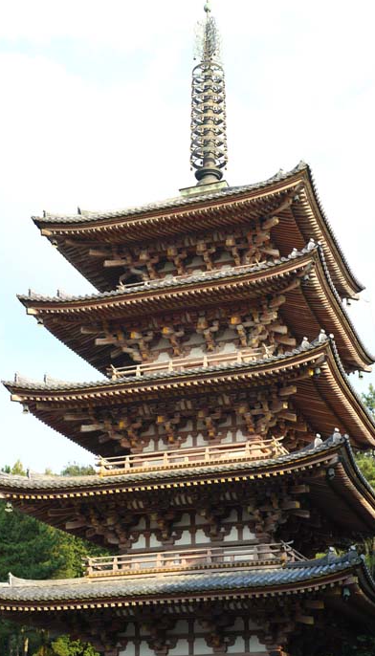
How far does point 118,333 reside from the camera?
30.4 meters

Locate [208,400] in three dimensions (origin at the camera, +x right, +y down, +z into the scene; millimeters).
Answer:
(645, 2264, 27107)

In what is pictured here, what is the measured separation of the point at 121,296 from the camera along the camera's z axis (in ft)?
94.4

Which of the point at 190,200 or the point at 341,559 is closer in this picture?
the point at 341,559

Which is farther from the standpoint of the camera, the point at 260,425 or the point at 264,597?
the point at 260,425

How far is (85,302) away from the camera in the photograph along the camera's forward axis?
2921cm

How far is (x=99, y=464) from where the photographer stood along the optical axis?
2774 centimetres

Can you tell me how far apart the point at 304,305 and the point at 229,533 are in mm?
7937

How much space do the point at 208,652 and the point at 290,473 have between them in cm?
582

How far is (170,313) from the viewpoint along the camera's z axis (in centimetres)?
2928

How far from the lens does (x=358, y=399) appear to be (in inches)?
1149

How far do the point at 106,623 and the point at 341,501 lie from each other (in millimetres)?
8182

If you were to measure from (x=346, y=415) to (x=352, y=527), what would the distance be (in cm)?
412

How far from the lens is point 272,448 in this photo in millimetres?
26031

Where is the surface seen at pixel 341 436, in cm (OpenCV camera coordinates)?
(412, 289, 2298)

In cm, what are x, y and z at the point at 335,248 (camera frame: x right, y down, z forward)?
(544, -294, 3210)

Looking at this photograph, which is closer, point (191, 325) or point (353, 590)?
point (353, 590)

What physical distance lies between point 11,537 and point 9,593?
100 ft

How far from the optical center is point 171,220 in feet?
95.5

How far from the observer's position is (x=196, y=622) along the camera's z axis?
2497 centimetres

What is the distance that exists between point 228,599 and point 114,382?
7.97 m
